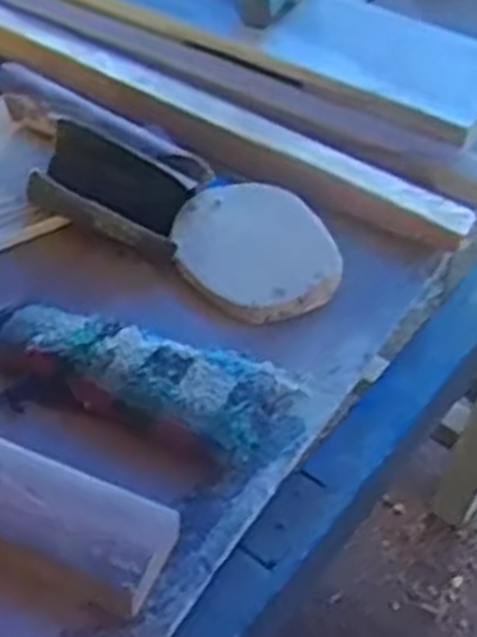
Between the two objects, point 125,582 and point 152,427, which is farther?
point 152,427

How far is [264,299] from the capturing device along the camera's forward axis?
56.6 cm

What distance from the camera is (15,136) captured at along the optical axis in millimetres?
644

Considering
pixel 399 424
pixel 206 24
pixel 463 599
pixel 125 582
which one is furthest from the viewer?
pixel 463 599

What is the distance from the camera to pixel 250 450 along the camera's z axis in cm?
49.3

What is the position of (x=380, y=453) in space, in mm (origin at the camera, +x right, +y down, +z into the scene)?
(78, 74, 529)

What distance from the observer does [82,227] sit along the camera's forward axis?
0.594 m

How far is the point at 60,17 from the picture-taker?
737mm

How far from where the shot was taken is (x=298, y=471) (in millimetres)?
521

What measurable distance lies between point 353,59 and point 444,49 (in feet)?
0.209

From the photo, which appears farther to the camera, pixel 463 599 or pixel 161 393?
pixel 463 599

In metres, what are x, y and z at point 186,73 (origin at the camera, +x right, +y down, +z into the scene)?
(-0.038, -0.175, 0.701)

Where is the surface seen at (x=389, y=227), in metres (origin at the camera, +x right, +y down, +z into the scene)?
(0.094, -0.057, 0.616)

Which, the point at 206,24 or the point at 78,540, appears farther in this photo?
the point at 206,24

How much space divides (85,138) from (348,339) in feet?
0.684

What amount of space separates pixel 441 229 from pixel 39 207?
24.9 centimetres

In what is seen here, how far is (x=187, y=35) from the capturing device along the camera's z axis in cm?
72.4

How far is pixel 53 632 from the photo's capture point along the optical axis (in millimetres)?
431

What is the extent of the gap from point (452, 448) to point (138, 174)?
73.2 centimetres

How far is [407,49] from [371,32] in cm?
3.2

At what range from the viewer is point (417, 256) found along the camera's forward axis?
0.614 meters

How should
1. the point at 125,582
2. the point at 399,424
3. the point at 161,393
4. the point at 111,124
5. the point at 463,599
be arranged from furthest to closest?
the point at 463,599 → the point at 111,124 → the point at 399,424 → the point at 161,393 → the point at 125,582

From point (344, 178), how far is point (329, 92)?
112 millimetres
